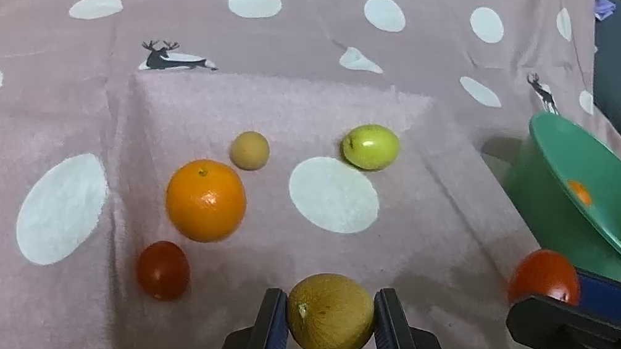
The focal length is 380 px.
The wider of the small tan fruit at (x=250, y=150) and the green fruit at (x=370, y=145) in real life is the green fruit.
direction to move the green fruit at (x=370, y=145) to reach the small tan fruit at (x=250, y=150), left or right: left
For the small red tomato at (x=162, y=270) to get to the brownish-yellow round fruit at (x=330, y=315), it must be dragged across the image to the right.
